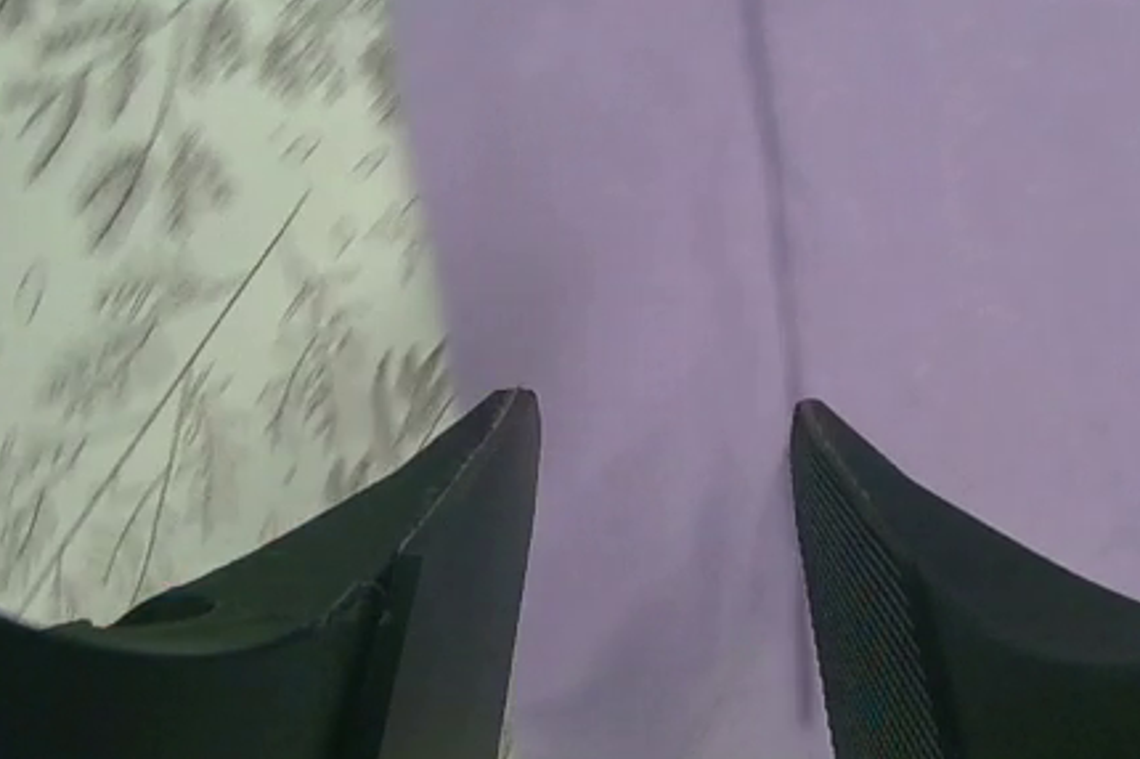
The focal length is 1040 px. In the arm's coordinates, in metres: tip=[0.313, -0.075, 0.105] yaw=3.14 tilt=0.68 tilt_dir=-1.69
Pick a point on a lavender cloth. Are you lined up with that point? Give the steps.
Lavender cloth: at (873, 6)
Going straight down, the gripper lands at: (625, 290)
Error right in the picture ≈ 0.055 m
Error up in the picture ≈ 0.063 m
Picture right, in the arm's axes = (cos(yaw), sin(yaw)) = (cos(3.14), sin(3.14)) = (-1.000, 0.002)
Picture up, in the arm's axes = (-sin(yaw), cos(yaw)) = (-0.002, -1.000)
Move = error right * picture right + error up * picture up = 0.055 * (-1.000, 0.002) + 0.063 * (-0.002, -1.000) = (-0.055, -0.063) m
Goal = tip + move = (0.313, -0.075) + (-0.055, -0.063) = (0.258, -0.138) m
Distance to move = sqrt((-0.055)^2 + (-0.063)^2) = 0.084 m
Lined up (within 0.02 m)? 0.084 >= 0.02, so no
